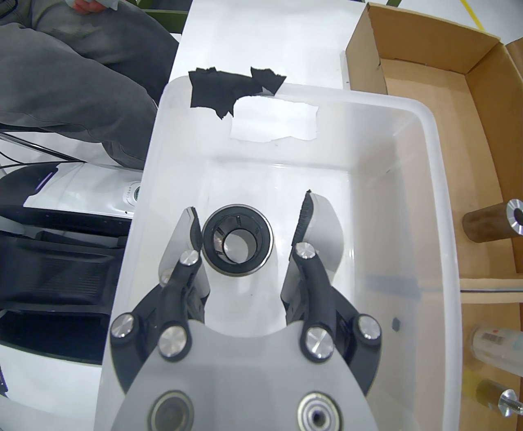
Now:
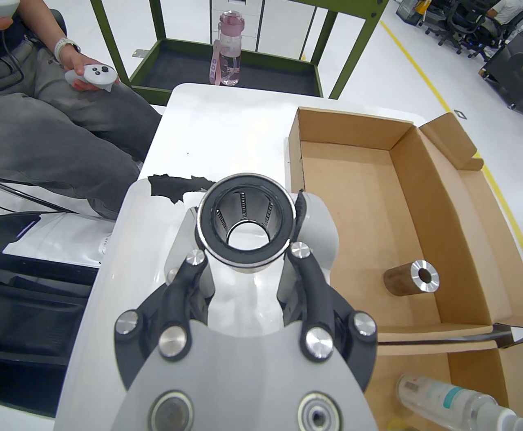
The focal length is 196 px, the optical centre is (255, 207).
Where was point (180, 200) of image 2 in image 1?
[230, 112]
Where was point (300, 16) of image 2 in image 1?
out of view
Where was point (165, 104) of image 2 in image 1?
[181, 30]
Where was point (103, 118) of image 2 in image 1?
[110, 46]
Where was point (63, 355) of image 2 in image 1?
[98, 304]
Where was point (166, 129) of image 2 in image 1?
[190, 43]
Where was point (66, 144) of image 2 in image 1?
[73, 74]
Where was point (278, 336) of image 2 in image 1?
on the gripper
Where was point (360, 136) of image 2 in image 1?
[435, 52]
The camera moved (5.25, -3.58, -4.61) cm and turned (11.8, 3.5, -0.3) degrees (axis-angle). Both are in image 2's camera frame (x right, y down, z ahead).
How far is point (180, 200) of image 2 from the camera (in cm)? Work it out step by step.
Same point in image 1: (230, 112)
Lens distortion: small
Corrected for the turn = (230, 112) rotated by (-11.8, -3.5, 0.3) degrees = (220, 157)
Parallax in y = 157 − 200 = -43 px
Pixels from centre = 157 − 207 = -50 px
Depth = (focal length × move down − pixels from centre × move ahead) ÷ parallax = (196 × (-3.58) − (-50) × (-4.61)) ÷ (-43) = (-701.68 − 230.5) ÷ (-43) = -932.18 ÷ (-43) = 21.7 cm
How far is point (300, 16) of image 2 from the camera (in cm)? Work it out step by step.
Same point in image 1: out of view, so can't triangulate
Depth by eye ≈ 138.5 cm
